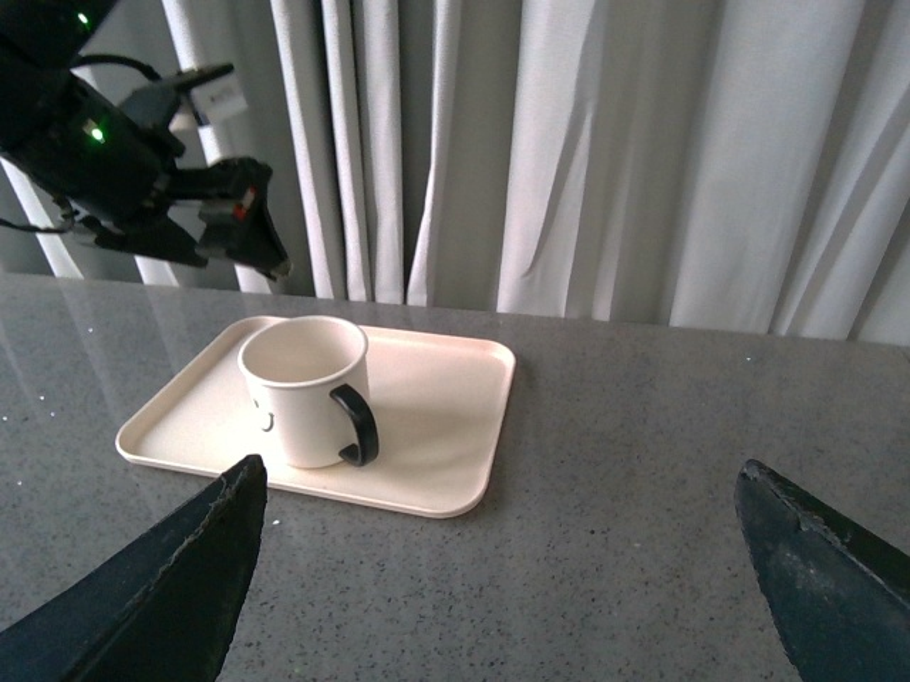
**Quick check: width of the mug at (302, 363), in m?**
0.080 m

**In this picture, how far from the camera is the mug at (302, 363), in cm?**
45.7 cm

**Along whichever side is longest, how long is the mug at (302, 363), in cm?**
11.7 cm

